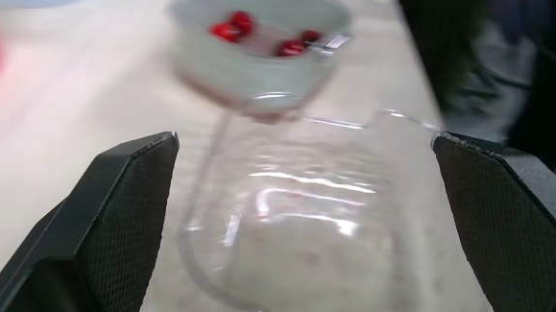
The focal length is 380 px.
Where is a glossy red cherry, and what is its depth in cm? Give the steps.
Pixel: (242, 20)
Edge pixels: (233, 13), (252, 30)
Size in pixels = sqrt((252 - 233)^2 + (30 - 13)^2) = 25 px
Physical size: about 2.8 cm
Depth = focal length * physical size / size in pixels = 380 * 2.8 / 25 = 42.6 cm
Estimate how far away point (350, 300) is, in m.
0.233
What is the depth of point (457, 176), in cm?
8.8
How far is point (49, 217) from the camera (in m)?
0.061
